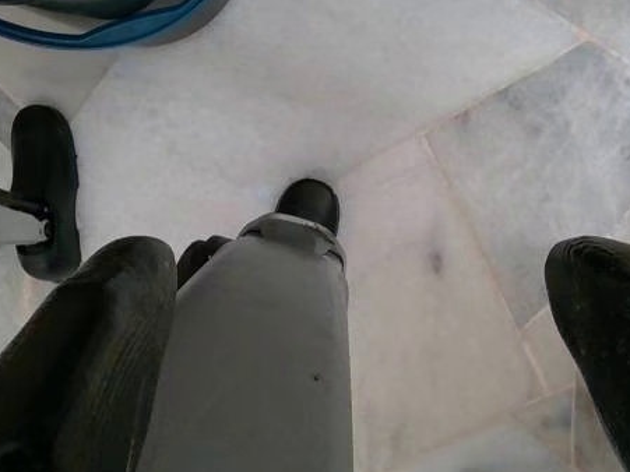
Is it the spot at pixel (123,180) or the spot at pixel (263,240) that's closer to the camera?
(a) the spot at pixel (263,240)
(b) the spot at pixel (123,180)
a

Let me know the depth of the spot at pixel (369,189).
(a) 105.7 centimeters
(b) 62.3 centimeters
b

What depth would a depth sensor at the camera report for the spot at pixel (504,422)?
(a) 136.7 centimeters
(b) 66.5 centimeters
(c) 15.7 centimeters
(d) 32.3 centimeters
b

